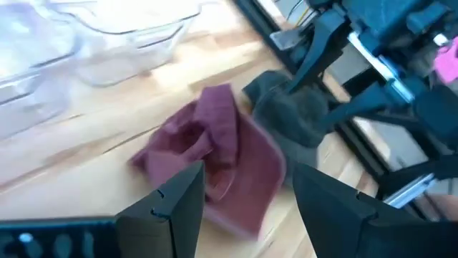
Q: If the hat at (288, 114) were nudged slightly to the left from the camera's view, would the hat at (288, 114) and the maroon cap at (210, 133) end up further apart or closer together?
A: Closer together.
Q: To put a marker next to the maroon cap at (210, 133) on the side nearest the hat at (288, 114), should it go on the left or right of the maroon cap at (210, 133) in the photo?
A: Right.
